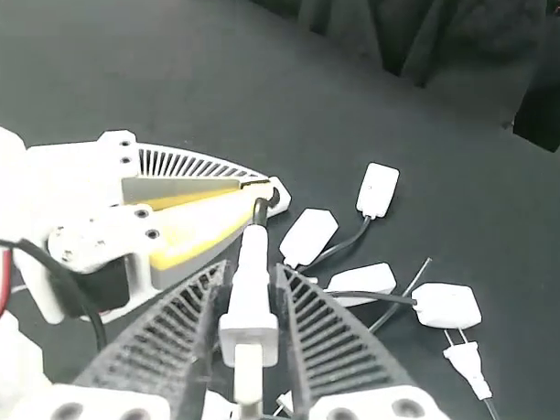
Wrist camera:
Distance of the white two-prong plug seen at (248, 295) from the lens? I need it in inches. Reply in plain English.
=> About 4.6 inches.
the camera and the spot at pixel (332, 37) less than 30 inches apart? Answer yes or no.
=> yes
i need the depth for the spot at pixel (471, 181)
I need it in inches. Reply in plain English.
=> Around 16.1 inches.
the depth at the spot at pixel (517, 162)? I need it in inches. Reply in plain English.
=> The depth is 16.8 inches.
How far does the camera sit from the spot at pixel (393, 98)? I need it in inches. Reply in plain English.
=> Maybe 18.5 inches.
